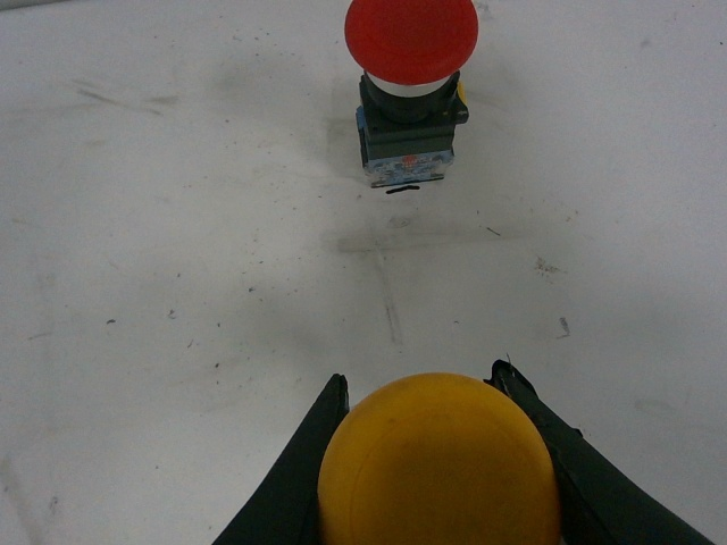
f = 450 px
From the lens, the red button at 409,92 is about 136 millimeters away.
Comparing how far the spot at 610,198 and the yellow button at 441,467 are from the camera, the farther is the spot at 610,198.
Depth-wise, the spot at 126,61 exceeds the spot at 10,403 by 38 millimeters.
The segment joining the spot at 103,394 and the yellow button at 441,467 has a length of 164 millimeters.
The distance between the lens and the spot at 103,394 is 181 millimeters.
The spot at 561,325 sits 179 millimeters from the camera.
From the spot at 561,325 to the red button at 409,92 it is 108 millimeters.
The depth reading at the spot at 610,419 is 170 millimeters.
